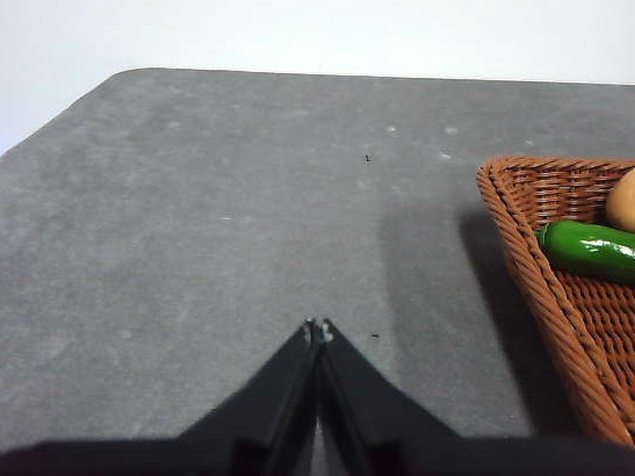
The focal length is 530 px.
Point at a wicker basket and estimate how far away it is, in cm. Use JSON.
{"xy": [612, 334], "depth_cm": 30.1}
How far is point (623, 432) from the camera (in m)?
0.186
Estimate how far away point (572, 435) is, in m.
0.255
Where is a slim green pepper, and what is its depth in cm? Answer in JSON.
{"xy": [591, 250], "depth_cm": 32.9}
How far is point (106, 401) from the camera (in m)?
0.267
